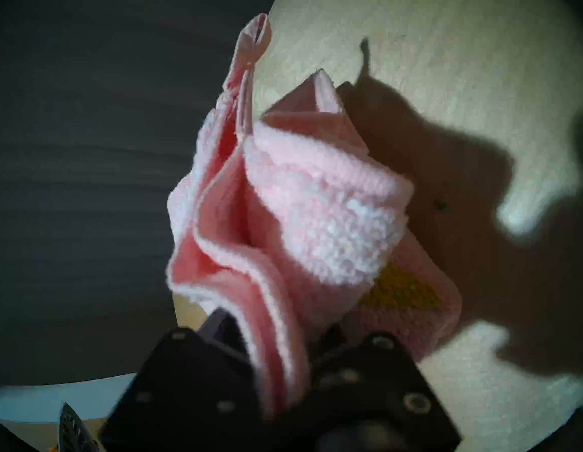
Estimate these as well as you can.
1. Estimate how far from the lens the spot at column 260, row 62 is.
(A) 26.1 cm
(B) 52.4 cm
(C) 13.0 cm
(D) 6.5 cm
A
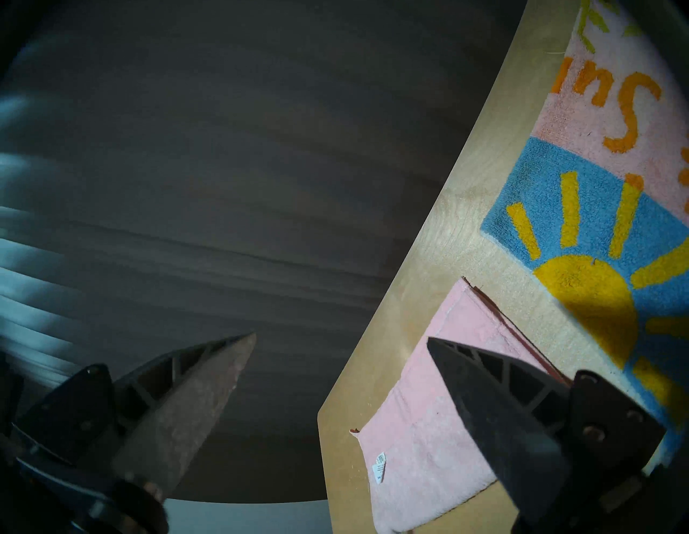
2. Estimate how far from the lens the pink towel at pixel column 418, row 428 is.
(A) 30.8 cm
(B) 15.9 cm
A
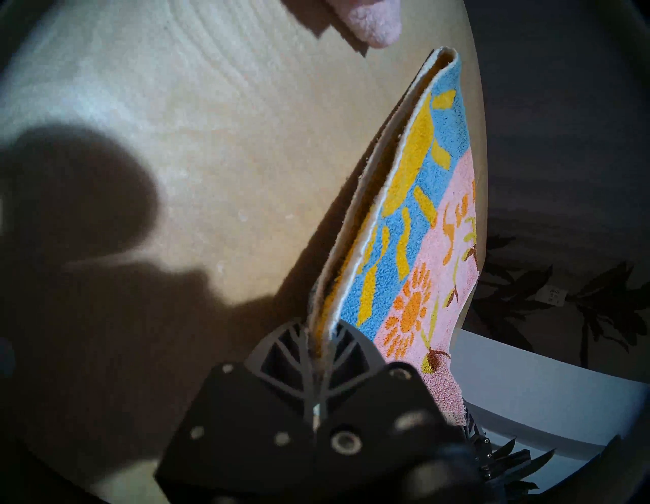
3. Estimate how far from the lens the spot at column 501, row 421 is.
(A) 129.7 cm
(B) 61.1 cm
B
